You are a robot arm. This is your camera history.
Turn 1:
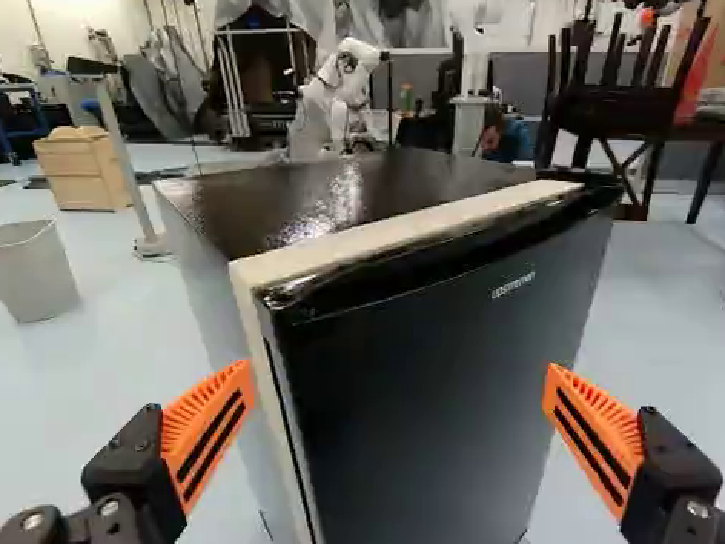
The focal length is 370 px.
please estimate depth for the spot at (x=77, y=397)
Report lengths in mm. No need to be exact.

~1315 millimetres

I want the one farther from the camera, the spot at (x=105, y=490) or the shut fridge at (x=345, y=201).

the shut fridge at (x=345, y=201)

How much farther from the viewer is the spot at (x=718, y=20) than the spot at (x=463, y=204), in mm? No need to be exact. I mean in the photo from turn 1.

~1342 millimetres

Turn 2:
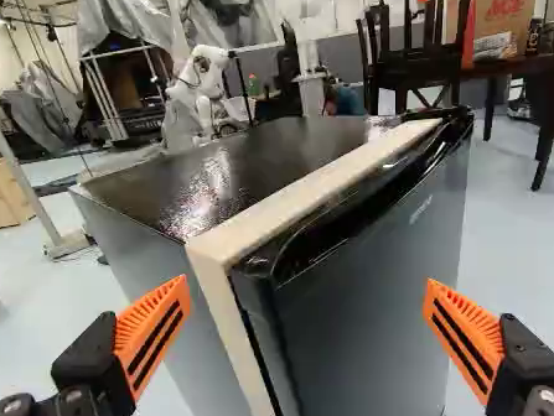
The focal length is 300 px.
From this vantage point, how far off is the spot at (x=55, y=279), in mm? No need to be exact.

~1896 millimetres

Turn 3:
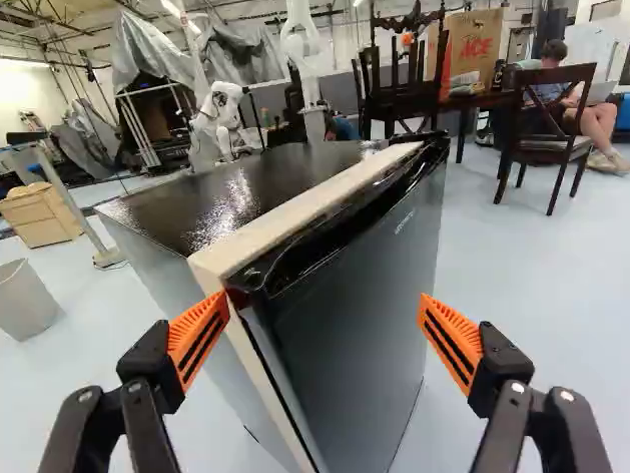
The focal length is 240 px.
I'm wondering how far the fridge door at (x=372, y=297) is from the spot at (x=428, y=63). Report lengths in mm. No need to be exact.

~2551 millimetres

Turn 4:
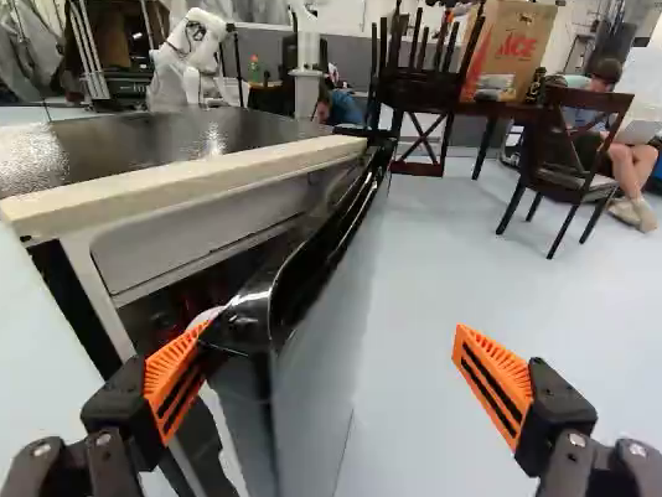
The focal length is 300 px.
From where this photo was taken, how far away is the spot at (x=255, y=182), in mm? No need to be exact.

~350 millimetres

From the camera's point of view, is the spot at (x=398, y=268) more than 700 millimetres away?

yes

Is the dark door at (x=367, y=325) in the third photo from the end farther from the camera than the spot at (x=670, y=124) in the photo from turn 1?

no

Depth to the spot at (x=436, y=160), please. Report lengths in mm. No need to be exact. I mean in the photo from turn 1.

~607 millimetres

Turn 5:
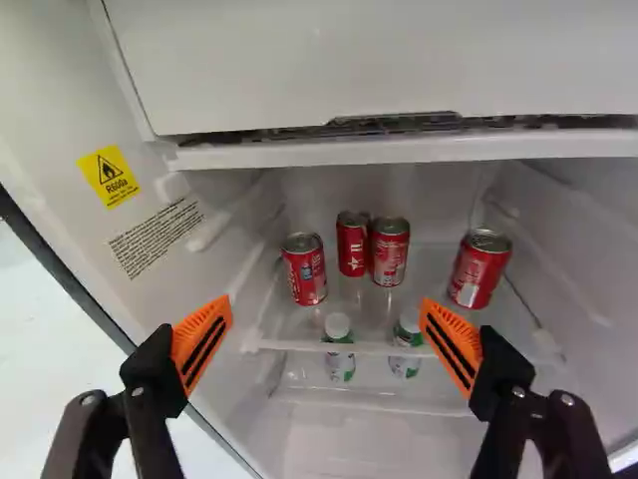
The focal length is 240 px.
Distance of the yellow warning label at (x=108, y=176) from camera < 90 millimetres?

no

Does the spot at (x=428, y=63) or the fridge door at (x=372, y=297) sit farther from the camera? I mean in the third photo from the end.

the spot at (x=428, y=63)

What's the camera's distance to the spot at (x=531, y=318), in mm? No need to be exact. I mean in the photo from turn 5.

~323 millimetres

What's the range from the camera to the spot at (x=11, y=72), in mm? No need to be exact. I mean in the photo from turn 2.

~6504 millimetres

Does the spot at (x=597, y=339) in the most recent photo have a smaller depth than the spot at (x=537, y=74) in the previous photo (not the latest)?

yes

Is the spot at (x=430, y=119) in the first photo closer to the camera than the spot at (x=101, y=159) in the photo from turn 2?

yes

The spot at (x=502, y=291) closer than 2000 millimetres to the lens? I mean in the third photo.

yes

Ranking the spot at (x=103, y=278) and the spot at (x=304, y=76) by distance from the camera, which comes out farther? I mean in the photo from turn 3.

the spot at (x=103, y=278)

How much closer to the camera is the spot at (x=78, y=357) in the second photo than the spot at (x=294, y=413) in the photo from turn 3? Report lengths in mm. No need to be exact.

122 millimetres

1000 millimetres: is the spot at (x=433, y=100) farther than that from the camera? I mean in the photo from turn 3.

yes

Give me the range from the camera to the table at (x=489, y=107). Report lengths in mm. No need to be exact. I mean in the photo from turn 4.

~2074 millimetres

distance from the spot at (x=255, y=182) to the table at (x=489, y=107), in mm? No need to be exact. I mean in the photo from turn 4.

~2286 millimetres

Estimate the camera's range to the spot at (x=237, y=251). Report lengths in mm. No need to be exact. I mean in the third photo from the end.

~191 millimetres

